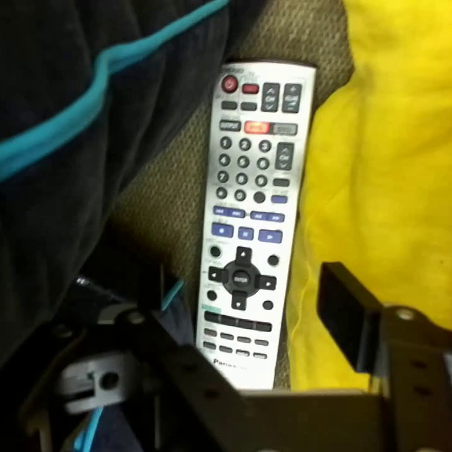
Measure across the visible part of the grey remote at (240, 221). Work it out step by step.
True size ≈ 5.0 cm
Endpoints: (204, 217), (295, 229)
Size in pixels = √((295 - 204)² + (229 - 217)²) = 92 px
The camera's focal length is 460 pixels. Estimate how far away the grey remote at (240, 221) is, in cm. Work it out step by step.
Depth = focal length × true size / size in pixels = 460 × 5.0 / 92 = 25.0 cm
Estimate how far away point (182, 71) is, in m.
0.164
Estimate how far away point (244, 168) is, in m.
0.249
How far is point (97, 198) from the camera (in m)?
0.134
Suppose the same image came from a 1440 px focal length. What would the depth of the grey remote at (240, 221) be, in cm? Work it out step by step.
Depth = focal length × true size / size in pixels = 1440 × 5.0 / 92 = 78.3 cm
